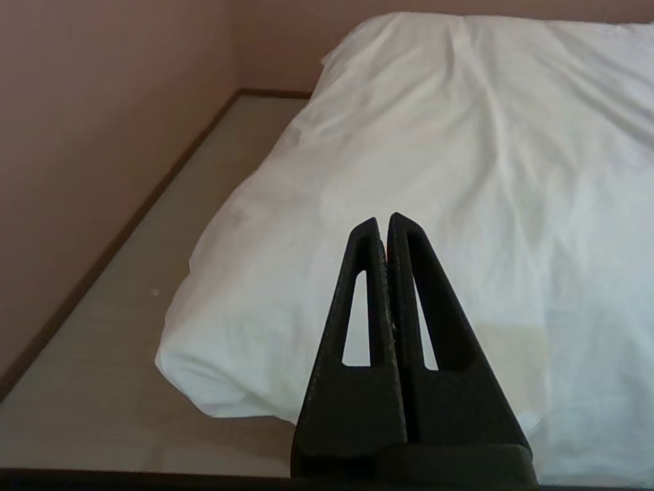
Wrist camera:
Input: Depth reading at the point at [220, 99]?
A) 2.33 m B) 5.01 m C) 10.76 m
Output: A
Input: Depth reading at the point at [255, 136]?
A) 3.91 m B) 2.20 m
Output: B
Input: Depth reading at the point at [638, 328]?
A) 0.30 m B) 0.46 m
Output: B
